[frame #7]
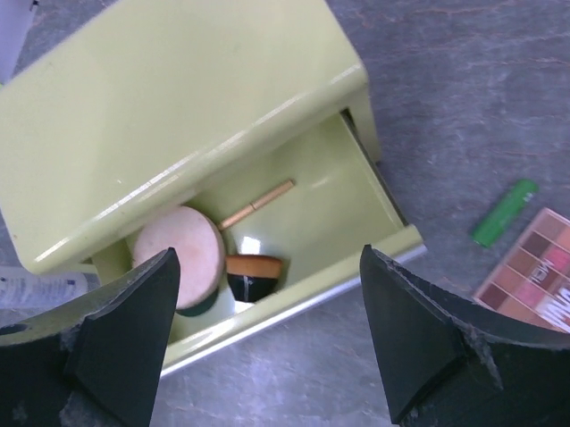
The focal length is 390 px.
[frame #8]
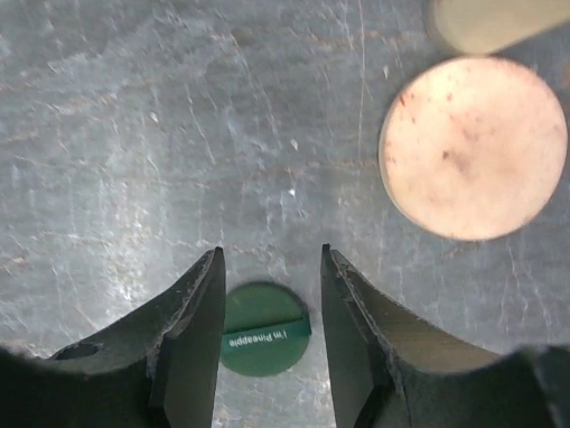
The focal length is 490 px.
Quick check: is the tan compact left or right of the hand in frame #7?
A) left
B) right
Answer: A)
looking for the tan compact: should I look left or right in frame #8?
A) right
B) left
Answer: A)
